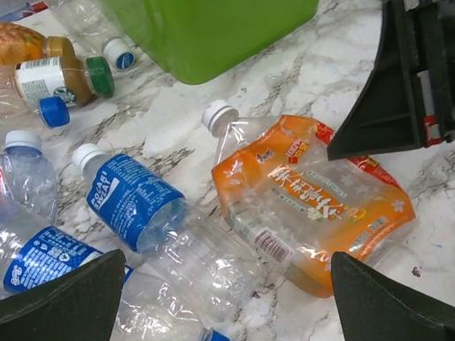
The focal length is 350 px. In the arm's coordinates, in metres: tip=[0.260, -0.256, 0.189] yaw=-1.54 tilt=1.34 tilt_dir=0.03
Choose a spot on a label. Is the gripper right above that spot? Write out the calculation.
Label: pixel (127, 194)
Going straight down, the gripper lands at: (235, 327)
Error right in the picture ~ -0.090 m
Error up in the picture ~ 0.096 m
Picture right, in the arm's axes = (cos(yaw), sin(yaw)) = (cos(-1.54), sin(-1.54)) = (0.031, -1.000)
Picture up, in the arm's axes = (-sin(yaw), cos(yaw)) = (1.000, 0.031)
Move = error right * picture right + error up * picture up = -0.090 * (0.031, -1.000) + 0.096 * (1.000, 0.031) = (0.093, 0.093) m
Target = tip + move = (0.260, -0.256) + (0.093, 0.093) = (0.353, -0.163) m
Distance to move = sqrt(0.093**2 + 0.093**2) = 0.132 m
Lined up (within 0.02 m)? 0.132 >= 0.02, so no
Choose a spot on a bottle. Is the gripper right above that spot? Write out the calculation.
Bottle: pixel (162, 227)
Going straight down, the gripper lands at: (235, 327)
Error right in the picture ~ -0.061 m
Error up in the picture ~ 0.072 m
Picture right, in the arm's axes = (cos(yaw), sin(yaw)) = (cos(-1.54), sin(-1.54)) = (0.031, -1.000)
Picture up, in the arm's axes = (-sin(yaw), cos(yaw)) = (1.000, 0.031)
Move = error right * picture right + error up * picture up = -0.061 * (0.031, -1.000) + 0.072 * (1.000, 0.031) = (0.070, 0.063) m
Target = tip + move = (0.260, -0.256) + (0.070, 0.063) = (0.330, -0.193) m
Distance to move = sqrt(0.070**2 + 0.063**2) = 0.094 m
Lined up (within 0.02 m)? 0.094 >= 0.02, so no
